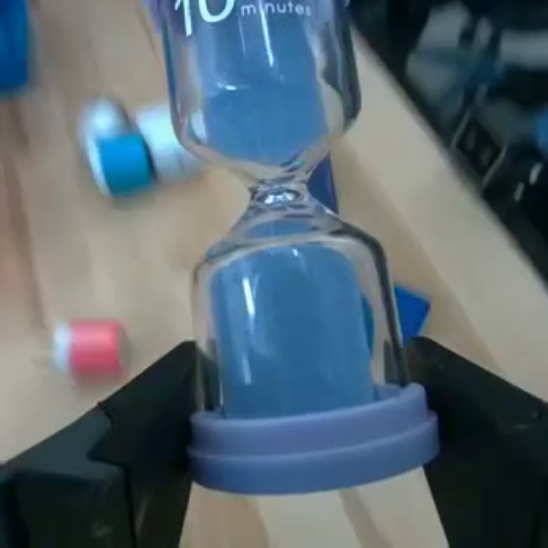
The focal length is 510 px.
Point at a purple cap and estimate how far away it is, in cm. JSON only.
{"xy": [346, 447], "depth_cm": 7.0}
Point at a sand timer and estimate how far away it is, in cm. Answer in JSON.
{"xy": [315, 421], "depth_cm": 7.1}
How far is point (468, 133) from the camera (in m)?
0.362
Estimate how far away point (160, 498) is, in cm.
7.0
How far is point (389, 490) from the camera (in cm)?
27.2
